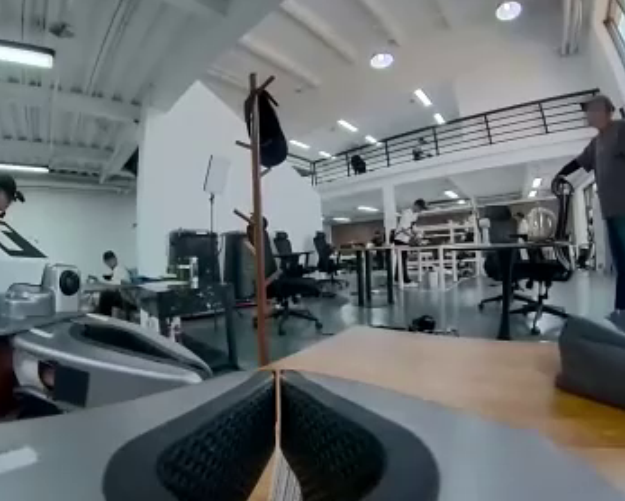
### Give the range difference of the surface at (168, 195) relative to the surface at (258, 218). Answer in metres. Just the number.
1.80

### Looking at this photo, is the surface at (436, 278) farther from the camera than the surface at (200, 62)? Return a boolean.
true

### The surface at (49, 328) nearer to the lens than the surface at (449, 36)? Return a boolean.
true

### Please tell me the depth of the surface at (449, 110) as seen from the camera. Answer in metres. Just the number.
5.67

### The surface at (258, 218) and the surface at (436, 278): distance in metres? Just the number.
4.33

